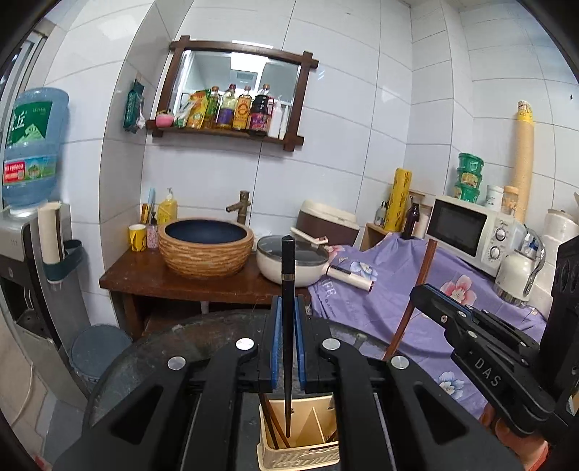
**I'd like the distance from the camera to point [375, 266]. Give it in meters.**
approx. 0.910 m

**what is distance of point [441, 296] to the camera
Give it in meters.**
approx. 0.132 m

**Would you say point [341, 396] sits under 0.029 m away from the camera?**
no

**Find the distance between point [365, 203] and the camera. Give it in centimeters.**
approx. 126.8 cm

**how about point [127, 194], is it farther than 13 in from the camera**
yes

